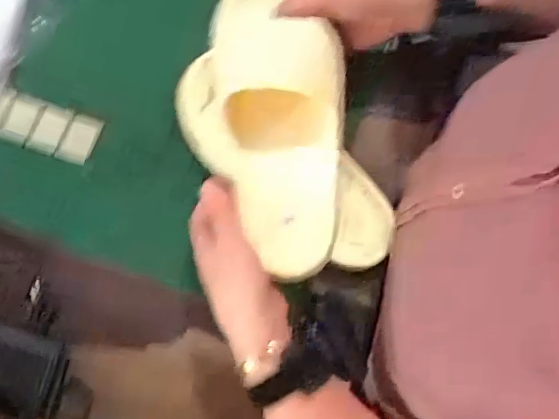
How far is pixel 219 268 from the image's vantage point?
0.431 metres

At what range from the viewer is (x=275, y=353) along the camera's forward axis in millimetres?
397

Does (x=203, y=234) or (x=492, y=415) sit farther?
(x=203, y=234)

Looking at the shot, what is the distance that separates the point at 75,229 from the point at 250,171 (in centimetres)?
19.3

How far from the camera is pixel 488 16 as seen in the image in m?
0.472

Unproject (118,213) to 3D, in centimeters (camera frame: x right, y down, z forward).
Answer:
(-15.2, 0.3, 53.0)

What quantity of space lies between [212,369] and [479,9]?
0.389m

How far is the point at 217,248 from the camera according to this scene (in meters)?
0.435

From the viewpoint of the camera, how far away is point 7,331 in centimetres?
49.5

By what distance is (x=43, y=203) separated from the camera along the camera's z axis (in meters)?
0.519

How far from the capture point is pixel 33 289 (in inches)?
19.92

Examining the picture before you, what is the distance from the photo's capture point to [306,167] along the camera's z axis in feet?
1.431

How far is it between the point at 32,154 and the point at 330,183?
29.0cm

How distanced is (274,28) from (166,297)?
0.850 ft

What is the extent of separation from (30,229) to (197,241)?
0.183 meters

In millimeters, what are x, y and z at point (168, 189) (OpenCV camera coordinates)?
(-106, -19, 539)

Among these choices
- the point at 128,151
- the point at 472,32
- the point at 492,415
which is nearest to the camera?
the point at 492,415

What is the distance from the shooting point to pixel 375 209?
0.504 m

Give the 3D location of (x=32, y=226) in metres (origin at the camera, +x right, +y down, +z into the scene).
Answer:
(-0.227, 0.015, 0.516)

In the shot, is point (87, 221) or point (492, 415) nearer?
point (492, 415)

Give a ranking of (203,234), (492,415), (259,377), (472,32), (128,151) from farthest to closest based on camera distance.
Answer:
(128,151) → (472,32) → (203,234) → (259,377) → (492,415)

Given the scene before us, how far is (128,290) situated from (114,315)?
0.082ft

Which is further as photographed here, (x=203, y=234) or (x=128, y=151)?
(x=128, y=151)
